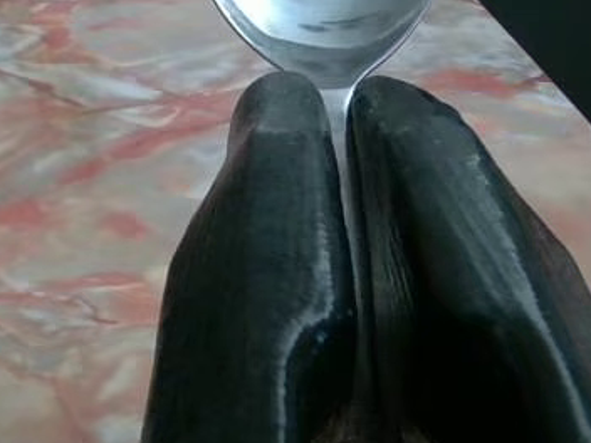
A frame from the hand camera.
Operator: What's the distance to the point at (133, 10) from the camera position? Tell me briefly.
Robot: I'd estimate 0.586 m.
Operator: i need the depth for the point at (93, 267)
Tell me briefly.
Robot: It's 0.298 m away.
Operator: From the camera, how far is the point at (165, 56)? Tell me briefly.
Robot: Depth: 0.495 m.
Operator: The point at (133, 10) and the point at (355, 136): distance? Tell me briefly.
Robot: Roughly 0.552 m.
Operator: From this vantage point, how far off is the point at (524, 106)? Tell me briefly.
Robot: It's roughly 0.430 m from the lens.
